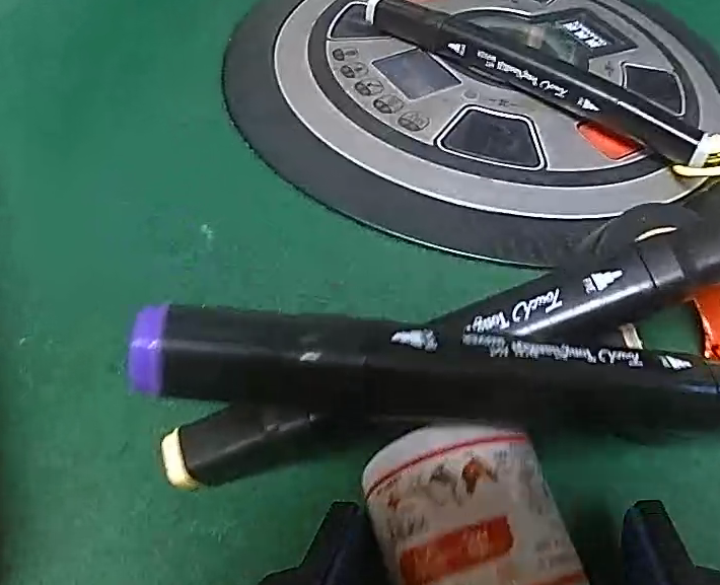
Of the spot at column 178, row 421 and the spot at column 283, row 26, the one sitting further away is the spot at column 283, row 26.
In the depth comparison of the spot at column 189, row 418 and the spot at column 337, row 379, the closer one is the spot at column 337, row 379.
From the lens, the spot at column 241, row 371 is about 10.8 cm away.
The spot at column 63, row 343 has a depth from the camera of 15.9 cm.
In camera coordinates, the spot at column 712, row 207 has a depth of 17.8 cm.
